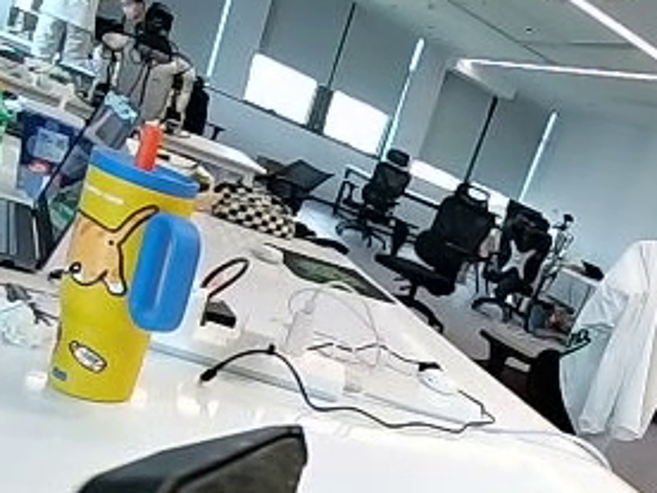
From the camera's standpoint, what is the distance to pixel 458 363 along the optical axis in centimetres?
130.1

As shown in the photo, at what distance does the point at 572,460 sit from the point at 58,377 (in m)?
0.642

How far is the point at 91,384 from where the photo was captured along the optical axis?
27.18 inches

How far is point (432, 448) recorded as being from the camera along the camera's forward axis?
82.3cm

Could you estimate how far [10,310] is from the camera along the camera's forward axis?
2.610ft

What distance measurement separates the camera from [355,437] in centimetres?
78.5

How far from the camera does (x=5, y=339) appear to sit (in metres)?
0.772

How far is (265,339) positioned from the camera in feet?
3.038

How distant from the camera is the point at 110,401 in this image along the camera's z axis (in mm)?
701

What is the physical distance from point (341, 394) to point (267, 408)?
12.6cm

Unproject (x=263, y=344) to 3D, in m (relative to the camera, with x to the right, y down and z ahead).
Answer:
(-0.080, 0.120, 0.919)

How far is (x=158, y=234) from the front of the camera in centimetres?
65.6

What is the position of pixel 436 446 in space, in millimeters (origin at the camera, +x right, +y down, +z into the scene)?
(123, 235, 834)

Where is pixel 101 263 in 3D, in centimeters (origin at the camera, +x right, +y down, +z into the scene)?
(-18.3, 1.9, 67.0)
